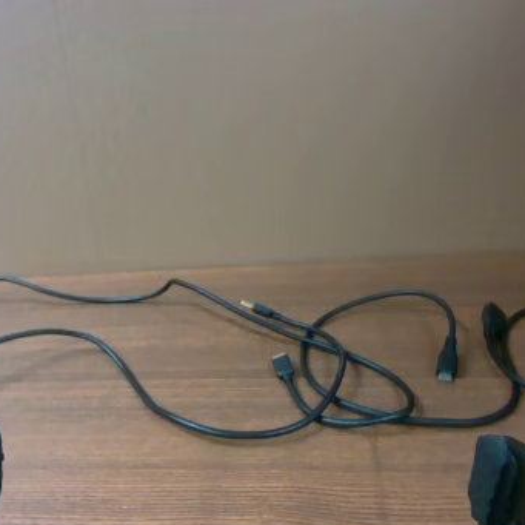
**Would a move to the left bring the gripper in line with the small plug near column 450, row 351?
(1) Yes (2) No**
2

**Estimate how much forward motion is left before the fingertips come level with the small plug near column 450, row 351.
(1) 174 millimeters (2) 451 millimeters (3) 280 millimeters**
3

